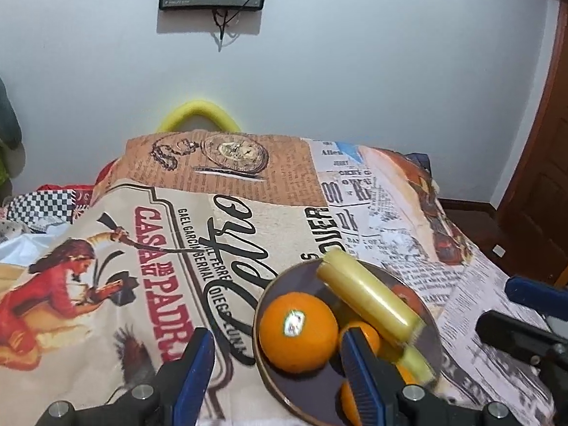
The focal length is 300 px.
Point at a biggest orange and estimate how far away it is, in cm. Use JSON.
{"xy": [296, 330], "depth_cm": 21.7}
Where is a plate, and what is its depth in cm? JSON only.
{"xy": [309, 395], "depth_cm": 22.9}
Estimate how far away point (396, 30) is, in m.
1.000
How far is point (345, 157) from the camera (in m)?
0.573
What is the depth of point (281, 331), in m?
0.219
